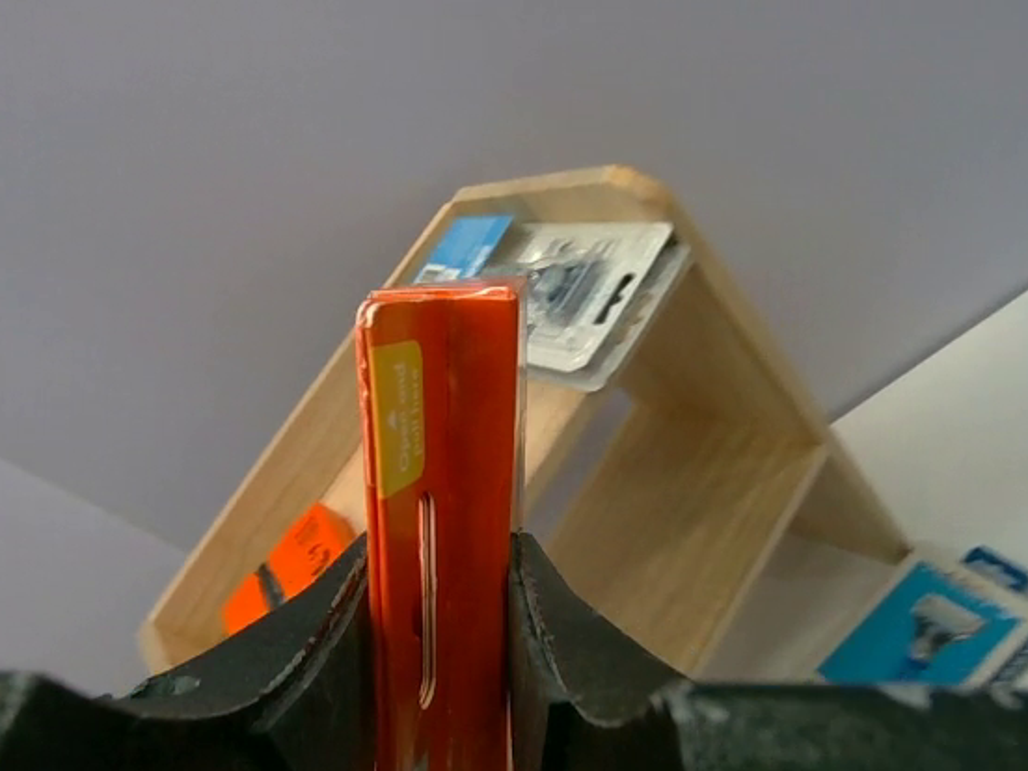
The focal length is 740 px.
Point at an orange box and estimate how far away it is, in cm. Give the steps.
Pixel: (319, 539)
Edges: (228, 634), (339, 516)
Apparent size = sqrt((339 - 228)^2 + (634 - 516)^2) = 162 px
Real size: about 10.4 cm
Depth = focal length * real size / apparent size = 740 * 10.4 / 162 = 47.5 cm
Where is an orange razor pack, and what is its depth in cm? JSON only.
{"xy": [438, 345], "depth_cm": 11.4}
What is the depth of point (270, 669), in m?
0.077
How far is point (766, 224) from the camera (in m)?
0.643
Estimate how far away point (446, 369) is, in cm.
11.6
